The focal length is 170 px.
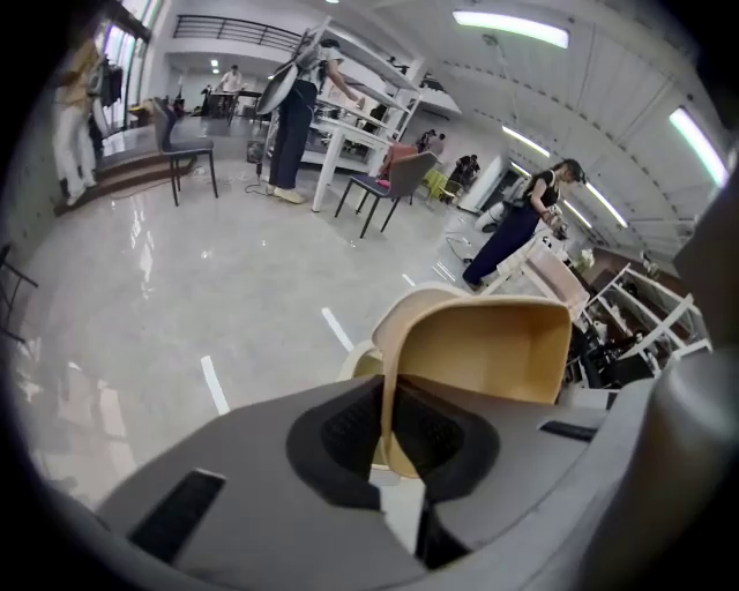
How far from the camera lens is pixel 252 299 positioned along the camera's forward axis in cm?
68.7

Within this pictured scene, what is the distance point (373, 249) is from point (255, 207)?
3.269ft

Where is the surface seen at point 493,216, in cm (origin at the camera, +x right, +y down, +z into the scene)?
(109.7, -73.7, 142.0)

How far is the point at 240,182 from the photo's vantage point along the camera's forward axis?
1.249 m

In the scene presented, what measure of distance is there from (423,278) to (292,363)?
107.9cm

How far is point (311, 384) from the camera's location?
583mm

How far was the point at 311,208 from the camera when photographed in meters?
1.389

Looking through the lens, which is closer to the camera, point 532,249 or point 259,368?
point 259,368

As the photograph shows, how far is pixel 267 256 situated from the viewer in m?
0.872

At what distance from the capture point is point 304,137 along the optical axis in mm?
1038

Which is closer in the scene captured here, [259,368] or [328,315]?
[259,368]

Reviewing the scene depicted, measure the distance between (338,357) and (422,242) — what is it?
151.9 cm

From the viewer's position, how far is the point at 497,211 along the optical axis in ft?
4.558

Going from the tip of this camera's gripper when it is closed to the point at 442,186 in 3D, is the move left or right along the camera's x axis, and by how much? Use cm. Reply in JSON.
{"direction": "right", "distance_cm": 127.0}

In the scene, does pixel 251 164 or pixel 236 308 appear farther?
pixel 251 164

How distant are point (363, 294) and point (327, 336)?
1.099 ft

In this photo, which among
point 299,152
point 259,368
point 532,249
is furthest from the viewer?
point 299,152

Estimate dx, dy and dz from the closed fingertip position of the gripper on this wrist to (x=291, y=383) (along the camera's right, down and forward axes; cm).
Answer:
(-32.8, 27.9, 44.6)

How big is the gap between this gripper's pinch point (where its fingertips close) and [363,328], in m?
0.744

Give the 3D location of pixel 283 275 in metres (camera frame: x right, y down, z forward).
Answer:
(-0.501, -0.093, 0.844)

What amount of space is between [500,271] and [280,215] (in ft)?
5.626

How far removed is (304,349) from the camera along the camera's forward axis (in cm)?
65.9

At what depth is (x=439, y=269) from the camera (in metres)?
1.571

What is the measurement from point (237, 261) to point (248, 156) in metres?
1.992

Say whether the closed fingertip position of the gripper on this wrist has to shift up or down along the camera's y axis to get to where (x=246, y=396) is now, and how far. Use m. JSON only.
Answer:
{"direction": "down", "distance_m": 0.303}

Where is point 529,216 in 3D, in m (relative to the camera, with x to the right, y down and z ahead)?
(1.296, -0.663, 1.154)

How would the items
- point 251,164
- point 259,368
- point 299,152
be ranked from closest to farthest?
point 259,368 → point 299,152 → point 251,164
